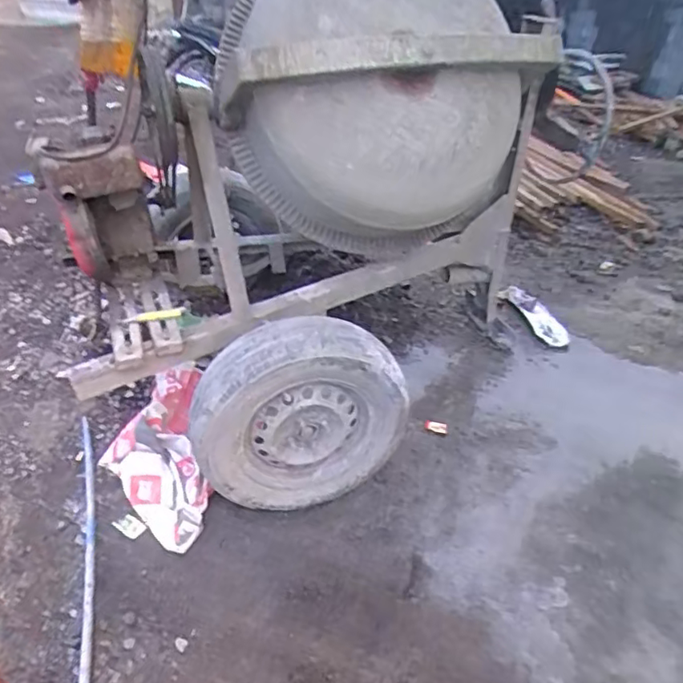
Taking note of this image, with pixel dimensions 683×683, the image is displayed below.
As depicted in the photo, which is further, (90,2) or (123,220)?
(123,220)

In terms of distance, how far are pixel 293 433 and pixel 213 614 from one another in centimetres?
47.2

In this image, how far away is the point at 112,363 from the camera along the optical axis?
58.21 inches

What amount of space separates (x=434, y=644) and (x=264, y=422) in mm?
667

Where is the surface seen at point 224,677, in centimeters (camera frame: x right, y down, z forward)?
(-25.6, 73.2, 126.4)

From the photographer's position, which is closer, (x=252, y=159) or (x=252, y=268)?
(x=252, y=159)

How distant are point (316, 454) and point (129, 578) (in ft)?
1.840

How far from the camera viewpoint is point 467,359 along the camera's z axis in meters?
2.405

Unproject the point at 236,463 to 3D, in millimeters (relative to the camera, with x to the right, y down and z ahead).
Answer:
(-266, 311, 1478)

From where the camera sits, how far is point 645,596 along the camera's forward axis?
152.3 cm

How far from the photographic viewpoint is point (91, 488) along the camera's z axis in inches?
64.75

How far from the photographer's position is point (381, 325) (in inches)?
96.15

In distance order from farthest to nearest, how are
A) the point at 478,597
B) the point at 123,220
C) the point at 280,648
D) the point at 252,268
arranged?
1. the point at 252,268
2. the point at 123,220
3. the point at 478,597
4. the point at 280,648

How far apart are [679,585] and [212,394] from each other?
1334mm

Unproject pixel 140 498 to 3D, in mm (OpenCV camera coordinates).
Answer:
(-569, 444, 1646)

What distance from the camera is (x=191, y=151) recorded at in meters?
1.607

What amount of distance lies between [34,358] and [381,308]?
4.471ft

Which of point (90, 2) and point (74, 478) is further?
point (74, 478)

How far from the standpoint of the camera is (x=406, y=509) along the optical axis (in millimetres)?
1701

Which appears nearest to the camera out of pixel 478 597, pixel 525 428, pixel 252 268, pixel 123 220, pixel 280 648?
pixel 280 648

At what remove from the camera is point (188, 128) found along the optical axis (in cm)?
153.9

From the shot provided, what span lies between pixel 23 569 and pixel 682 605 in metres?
1.678

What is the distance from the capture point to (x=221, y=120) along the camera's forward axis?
1568mm
